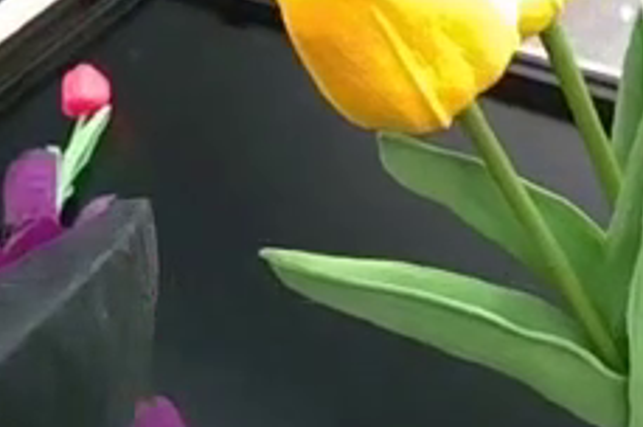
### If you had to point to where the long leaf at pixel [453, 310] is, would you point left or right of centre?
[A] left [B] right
B

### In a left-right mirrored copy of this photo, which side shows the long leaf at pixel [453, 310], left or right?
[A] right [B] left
B

